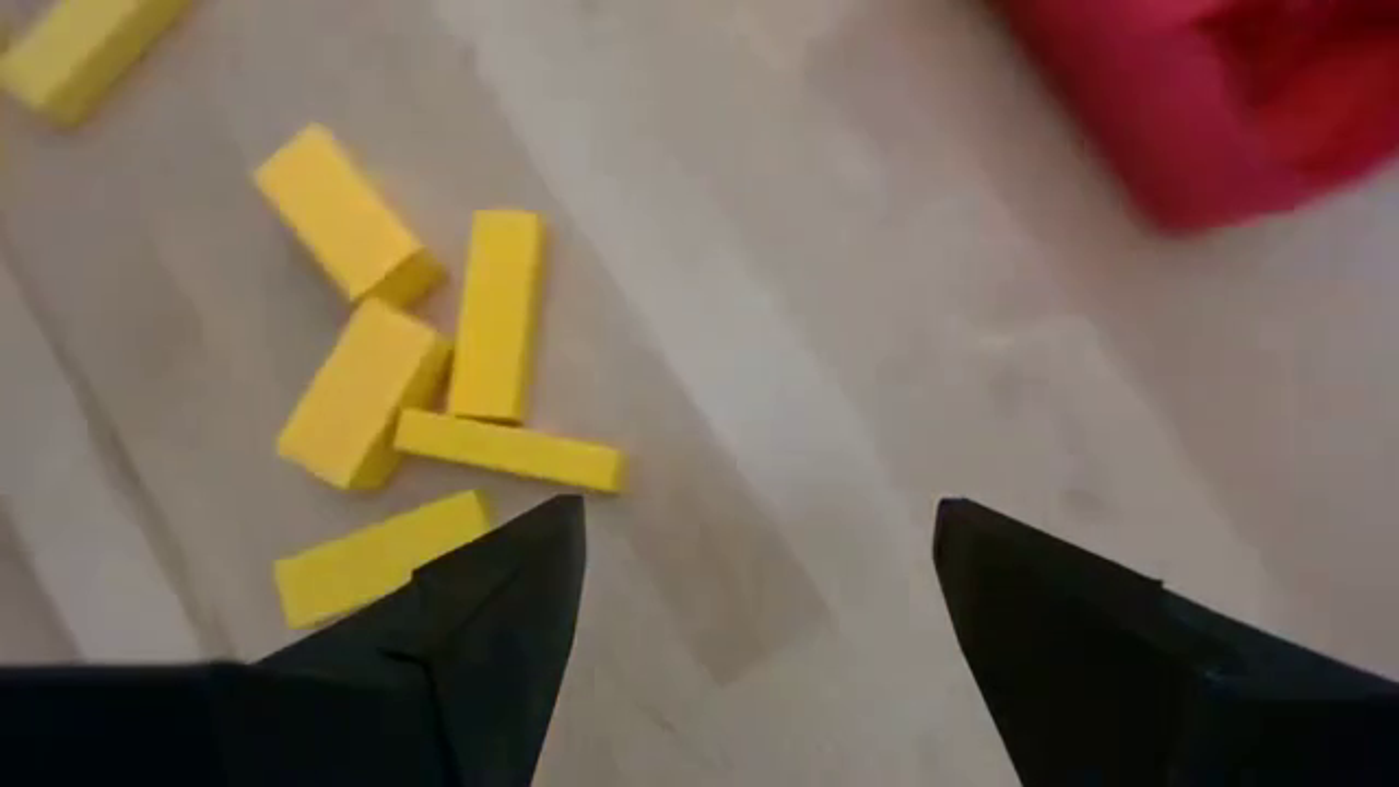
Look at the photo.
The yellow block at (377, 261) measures 29 mm across.
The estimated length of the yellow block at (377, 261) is 68 mm.
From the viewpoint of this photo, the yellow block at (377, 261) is 241 mm away.
